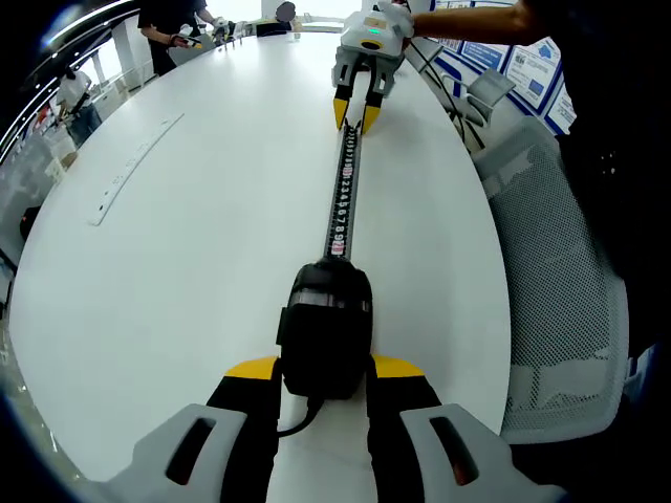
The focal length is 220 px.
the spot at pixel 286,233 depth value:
21.4 centimetres.
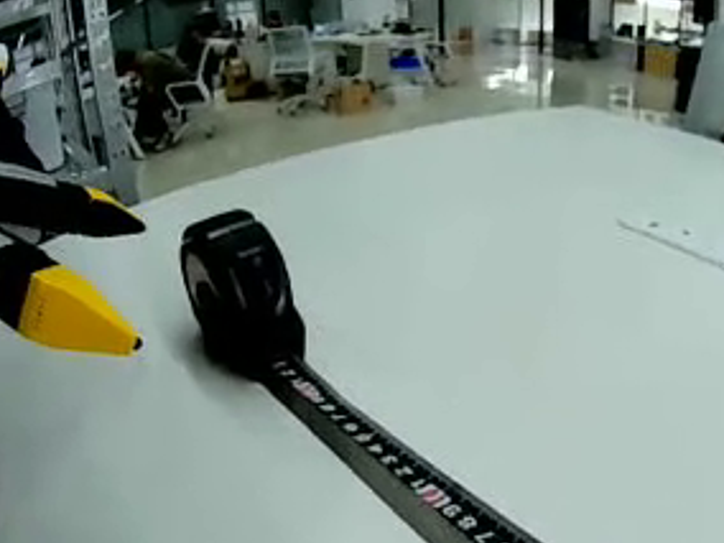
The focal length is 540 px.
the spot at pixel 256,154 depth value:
341.8 centimetres.
